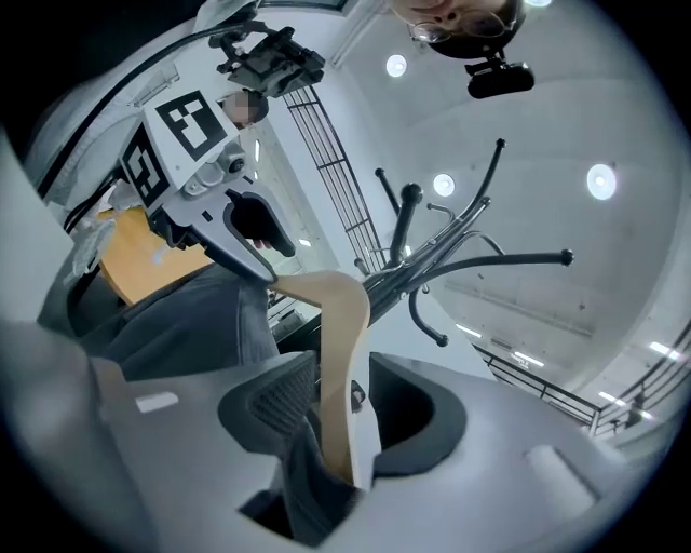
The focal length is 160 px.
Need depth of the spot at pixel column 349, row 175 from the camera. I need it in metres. The estimated depth of the spot at pixel column 349, row 175 from the camera is 3.364 metres.
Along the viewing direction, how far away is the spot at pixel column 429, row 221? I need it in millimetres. Relative to the camera, the spot at pixel column 429, row 221 sits at a depth of 4542 millimetres.
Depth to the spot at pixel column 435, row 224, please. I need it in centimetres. In this image, the depth of the spot at pixel column 435, row 224 is roughly 451.0 centimetres.
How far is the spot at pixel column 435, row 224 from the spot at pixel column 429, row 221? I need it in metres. The spot at pixel column 429, row 221 lies at a distance from the spot at pixel column 435, row 224 of about 0.215 metres.
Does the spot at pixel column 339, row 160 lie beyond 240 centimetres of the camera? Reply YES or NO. YES
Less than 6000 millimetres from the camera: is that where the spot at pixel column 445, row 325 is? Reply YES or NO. YES
